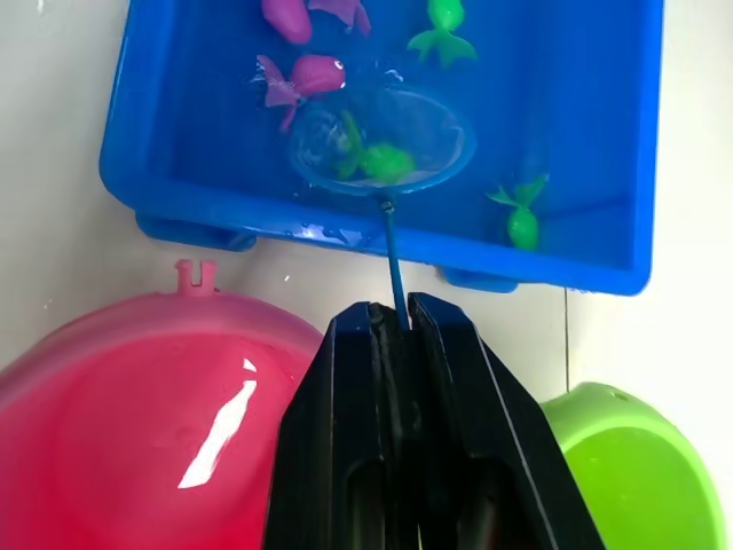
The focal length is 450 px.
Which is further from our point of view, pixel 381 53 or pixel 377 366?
pixel 381 53

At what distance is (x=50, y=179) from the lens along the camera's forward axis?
0.18m

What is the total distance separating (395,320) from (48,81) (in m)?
0.18

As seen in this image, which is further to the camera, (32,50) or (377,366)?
(32,50)

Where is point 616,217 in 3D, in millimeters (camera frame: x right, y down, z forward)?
(113, -24, 202)

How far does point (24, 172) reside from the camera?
0.572ft

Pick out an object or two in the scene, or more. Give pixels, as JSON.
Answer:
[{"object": "green fish", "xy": [385, 159]}]

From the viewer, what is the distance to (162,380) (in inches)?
7.15

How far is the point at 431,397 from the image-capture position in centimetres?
6.6

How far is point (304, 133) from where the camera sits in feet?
0.63

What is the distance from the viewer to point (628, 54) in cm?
20.6

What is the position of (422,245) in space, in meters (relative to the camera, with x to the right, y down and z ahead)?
(0.019, -0.009, 0.157)

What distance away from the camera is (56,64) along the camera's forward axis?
178 millimetres

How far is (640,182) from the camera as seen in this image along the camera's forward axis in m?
0.19

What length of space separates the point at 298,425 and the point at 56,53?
0.20 meters

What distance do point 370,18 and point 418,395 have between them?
0.679ft

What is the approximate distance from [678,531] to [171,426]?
21.9 cm

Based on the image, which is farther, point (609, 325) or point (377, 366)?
point (609, 325)
